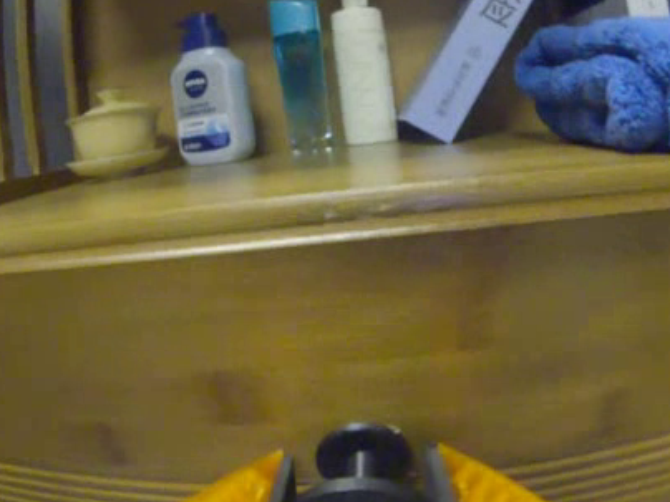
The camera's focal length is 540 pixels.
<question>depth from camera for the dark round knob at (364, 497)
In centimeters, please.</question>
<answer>11.3 cm</answer>
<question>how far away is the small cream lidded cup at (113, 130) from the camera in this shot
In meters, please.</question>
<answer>0.394 m</answer>
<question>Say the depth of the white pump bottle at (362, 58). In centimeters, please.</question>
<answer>41.2 cm</answer>
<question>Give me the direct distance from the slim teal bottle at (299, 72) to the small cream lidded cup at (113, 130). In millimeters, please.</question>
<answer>155 mm</answer>
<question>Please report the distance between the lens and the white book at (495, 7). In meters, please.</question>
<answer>0.292 m</answer>
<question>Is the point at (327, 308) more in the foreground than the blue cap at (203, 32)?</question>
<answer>yes</answer>
